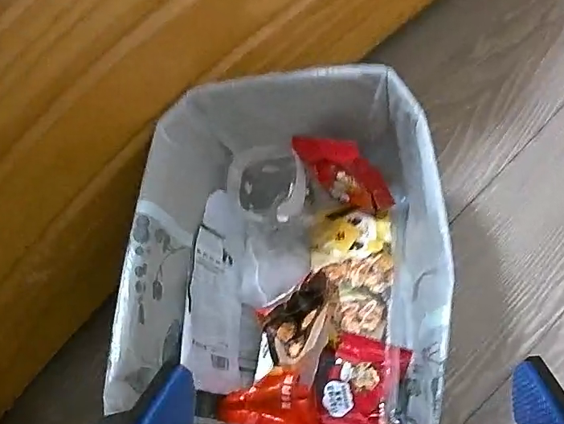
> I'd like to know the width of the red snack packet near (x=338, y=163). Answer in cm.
Roughly 4.8cm.
